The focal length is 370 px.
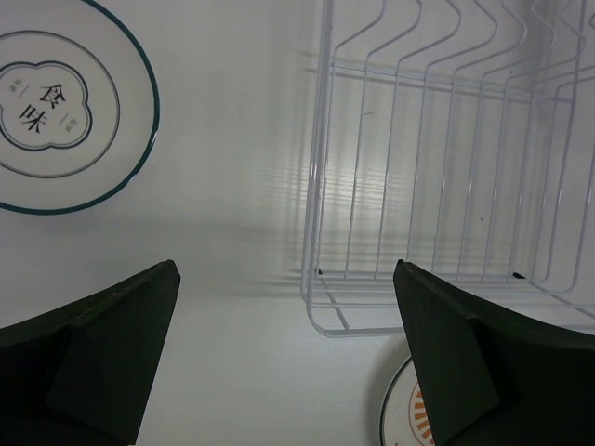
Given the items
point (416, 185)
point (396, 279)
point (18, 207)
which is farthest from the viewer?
point (416, 185)

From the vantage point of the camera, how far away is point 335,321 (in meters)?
0.372

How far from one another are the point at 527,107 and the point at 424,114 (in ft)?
0.408

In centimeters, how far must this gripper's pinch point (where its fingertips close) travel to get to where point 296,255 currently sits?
20.8

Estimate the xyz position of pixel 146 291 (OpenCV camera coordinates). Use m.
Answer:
(-0.050, 0.022, 0.117)

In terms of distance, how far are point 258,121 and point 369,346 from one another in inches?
10.01

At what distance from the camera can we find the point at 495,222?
0.400m

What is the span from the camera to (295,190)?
0.351 metres

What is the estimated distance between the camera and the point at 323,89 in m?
0.346

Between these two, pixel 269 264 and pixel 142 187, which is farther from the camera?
pixel 269 264

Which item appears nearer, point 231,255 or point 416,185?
point 231,255

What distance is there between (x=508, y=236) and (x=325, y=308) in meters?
0.221

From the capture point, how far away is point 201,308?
1.127ft

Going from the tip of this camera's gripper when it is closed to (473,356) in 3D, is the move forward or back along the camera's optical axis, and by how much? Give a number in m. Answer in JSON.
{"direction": "back", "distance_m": 0.067}

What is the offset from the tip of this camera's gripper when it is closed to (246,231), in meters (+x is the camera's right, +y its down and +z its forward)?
(-0.044, -0.011, 0.196)

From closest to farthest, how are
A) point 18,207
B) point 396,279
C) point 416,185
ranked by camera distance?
1. point 396,279
2. point 18,207
3. point 416,185

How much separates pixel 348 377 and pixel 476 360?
0.328 meters

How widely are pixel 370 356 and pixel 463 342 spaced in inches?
12.57

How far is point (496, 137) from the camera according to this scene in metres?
0.390

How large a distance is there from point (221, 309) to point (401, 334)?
191 mm

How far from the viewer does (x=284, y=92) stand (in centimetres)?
34.0

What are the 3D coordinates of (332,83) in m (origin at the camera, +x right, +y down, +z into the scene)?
(0.030, -0.134, 0.347)

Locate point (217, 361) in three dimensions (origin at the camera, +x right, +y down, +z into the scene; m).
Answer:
(-0.081, 0.134, 0.352)

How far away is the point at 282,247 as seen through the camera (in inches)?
13.91

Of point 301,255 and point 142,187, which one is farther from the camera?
point 301,255

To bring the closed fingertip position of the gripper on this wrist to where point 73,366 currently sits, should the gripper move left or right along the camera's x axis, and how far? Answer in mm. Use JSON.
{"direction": "left", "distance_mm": 44}

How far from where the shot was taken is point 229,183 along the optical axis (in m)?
0.337
